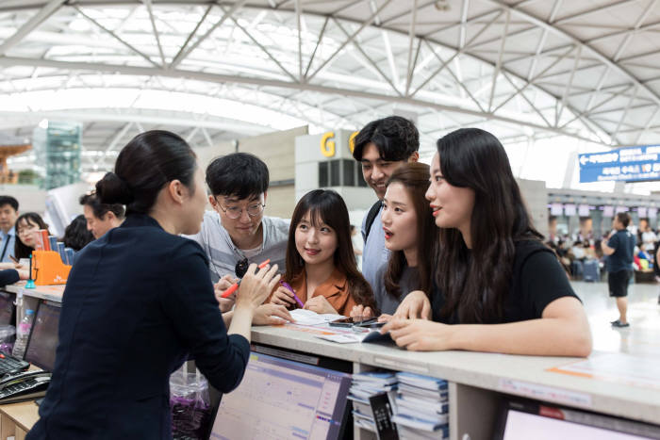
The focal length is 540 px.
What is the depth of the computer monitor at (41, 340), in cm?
281.4
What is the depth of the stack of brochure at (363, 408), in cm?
128.9
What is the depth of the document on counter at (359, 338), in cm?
142.8
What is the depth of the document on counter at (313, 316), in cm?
186.3
